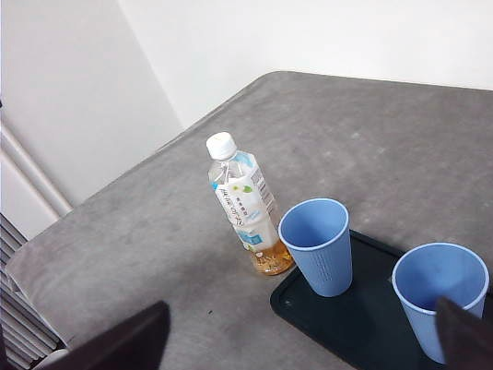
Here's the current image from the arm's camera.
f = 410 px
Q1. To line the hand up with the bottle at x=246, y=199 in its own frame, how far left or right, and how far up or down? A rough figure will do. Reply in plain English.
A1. It's 6 centimetres left and 9 centimetres down.

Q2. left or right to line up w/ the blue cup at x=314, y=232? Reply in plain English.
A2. Easy: right.

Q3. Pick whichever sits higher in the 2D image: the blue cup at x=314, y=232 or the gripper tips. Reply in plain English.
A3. In the 2D image, the blue cup at x=314, y=232 appears higher than the gripper tips.

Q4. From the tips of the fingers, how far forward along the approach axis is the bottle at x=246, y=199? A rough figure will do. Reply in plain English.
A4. 34 centimetres from the fingertips.

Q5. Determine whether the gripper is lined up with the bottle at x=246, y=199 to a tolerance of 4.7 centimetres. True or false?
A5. false

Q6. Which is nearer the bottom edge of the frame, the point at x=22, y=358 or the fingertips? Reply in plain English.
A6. The point at x=22, y=358 is nearer the bottom of the frame than the fingertips.

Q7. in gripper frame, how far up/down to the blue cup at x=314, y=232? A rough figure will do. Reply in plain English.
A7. Shift 14 centimetres down.

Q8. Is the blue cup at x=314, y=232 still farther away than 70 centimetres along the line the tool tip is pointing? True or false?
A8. false

